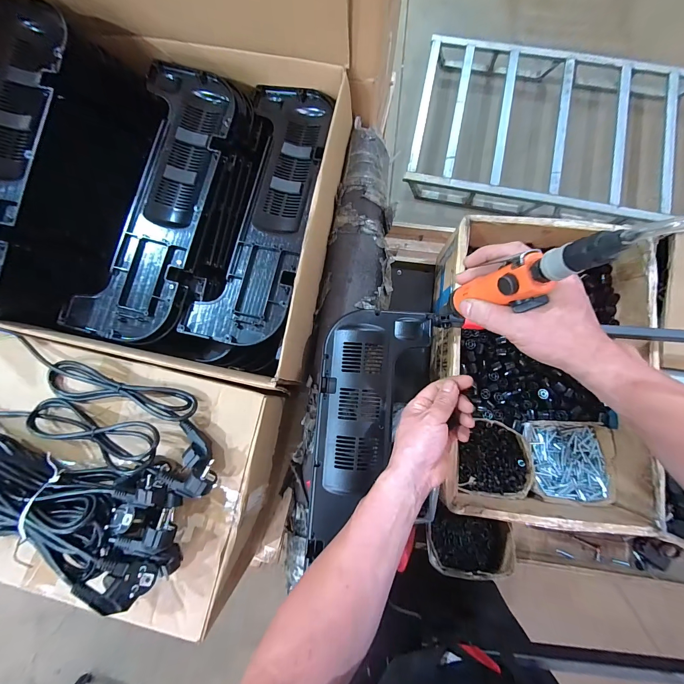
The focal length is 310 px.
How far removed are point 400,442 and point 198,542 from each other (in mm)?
332

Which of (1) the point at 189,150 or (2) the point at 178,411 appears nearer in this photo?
(2) the point at 178,411

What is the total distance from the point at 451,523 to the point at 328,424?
39.9 cm

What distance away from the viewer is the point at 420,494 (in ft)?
1.23

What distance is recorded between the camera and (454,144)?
1.44m

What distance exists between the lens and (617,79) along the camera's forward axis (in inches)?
60.92

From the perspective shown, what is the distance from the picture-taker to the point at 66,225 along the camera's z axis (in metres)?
0.50

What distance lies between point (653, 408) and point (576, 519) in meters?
0.35

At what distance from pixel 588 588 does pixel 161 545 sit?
54.07 inches

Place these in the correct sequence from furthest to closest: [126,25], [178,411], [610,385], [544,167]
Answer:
[544,167], [126,25], [178,411], [610,385]

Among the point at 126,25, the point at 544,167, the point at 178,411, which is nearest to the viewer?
the point at 178,411

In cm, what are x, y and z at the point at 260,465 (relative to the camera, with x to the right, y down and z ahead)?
(-13.2, 20.0, 50.9)

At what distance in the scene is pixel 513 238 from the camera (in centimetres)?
61.1

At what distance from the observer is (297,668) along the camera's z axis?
0.959 feet

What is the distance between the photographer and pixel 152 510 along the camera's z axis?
0.43 m

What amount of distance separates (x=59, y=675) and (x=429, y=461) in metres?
1.91

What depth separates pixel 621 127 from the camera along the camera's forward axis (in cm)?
147.0

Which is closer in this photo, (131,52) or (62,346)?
(62,346)

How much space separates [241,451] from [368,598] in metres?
0.24

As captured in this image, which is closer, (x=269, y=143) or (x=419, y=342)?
(x=419, y=342)

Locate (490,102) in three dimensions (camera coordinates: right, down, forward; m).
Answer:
(0.774, -1.251, 1.640)

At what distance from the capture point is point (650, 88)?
5.083 ft

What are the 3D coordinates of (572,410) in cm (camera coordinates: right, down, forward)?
(46.0, 13.6, 62.8)
